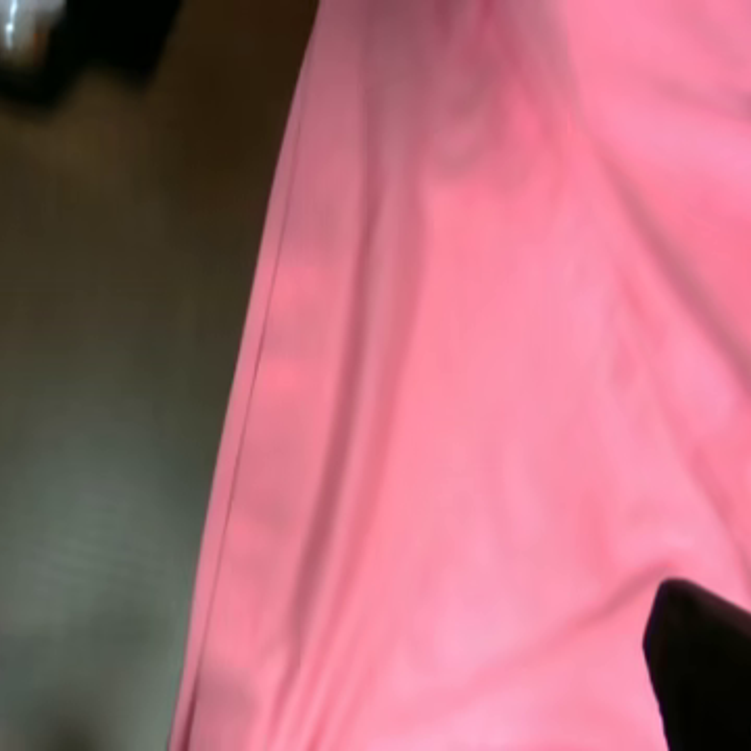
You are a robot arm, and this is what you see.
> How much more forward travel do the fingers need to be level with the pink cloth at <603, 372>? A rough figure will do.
8 inches along the approach axis.
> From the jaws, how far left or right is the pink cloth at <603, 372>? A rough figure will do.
That's 5 inches to the right.
